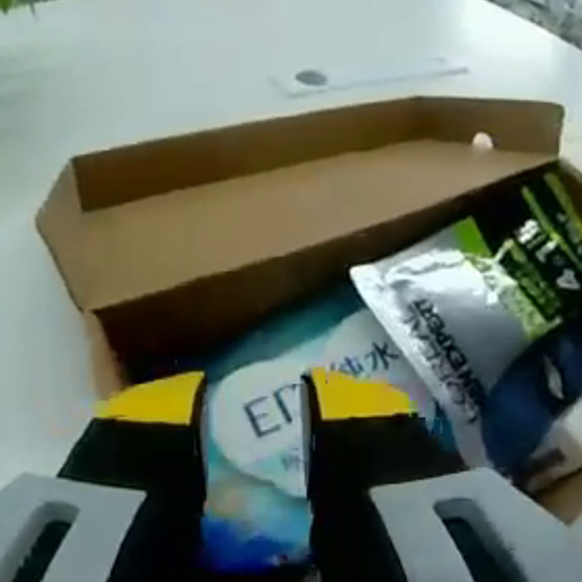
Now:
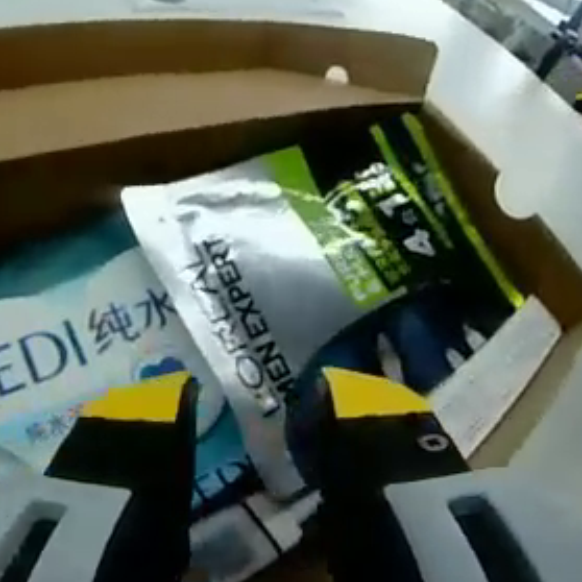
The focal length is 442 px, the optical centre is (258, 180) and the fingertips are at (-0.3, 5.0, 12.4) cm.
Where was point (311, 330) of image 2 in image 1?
[496, 358]
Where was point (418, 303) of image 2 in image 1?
[570, 329]
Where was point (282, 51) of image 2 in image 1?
[433, 123]
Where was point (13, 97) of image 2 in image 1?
[212, 191]
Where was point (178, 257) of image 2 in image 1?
[397, 315]
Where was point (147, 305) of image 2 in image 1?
[373, 355]
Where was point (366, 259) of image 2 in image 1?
[529, 299]
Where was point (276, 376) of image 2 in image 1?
[472, 394]
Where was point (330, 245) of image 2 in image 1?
[503, 291]
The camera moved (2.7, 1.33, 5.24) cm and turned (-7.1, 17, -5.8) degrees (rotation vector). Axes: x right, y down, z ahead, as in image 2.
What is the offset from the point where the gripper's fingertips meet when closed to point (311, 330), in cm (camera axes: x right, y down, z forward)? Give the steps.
In image 1: (496, 358)
Lens distortion: too large to triangulate
Depth by eye ≈ 14.7 cm
Right of the camera ≈ 1.8 cm
Down from the camera ≈ 5.2 cm
Offset = (right, down, depth) - fingertips = (1.8, 5.2, 14.7) - (-0.3, 5.0, 12.4) = (2.1, 0.2, 2.3) cm
Between the fingers? no
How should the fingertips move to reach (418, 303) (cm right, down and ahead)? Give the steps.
In image 1: (570, 329)
Lens distortion: too large to triangulate
Depth by eye ≈ 16.7 cm
Right of the camera ≈ 6.5 cm
Down from the camera ≈ 5.0 cm
Offset = (right, down, depth) - fingertips = (6.5, 5.0, 16.7) - (-0.3, 5.0, 12.4) = (6.8, 0.0, 4.3) cm
Between the fingers? no
